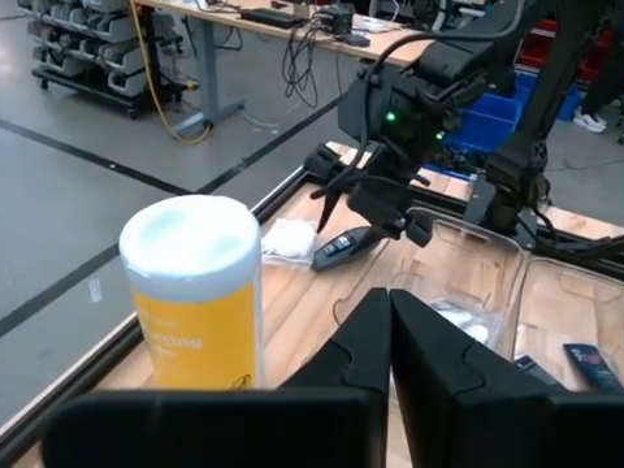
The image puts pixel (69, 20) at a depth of 2.71 m.
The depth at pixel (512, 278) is 0.63 m.
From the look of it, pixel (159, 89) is 2.95 m from the camera.
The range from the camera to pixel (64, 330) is 1.56 m.
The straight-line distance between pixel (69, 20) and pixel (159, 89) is 0.61 m.
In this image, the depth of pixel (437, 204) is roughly 0.77 m.
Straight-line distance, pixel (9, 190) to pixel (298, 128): 1.71 m.
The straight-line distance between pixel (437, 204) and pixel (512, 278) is 0.20 m.
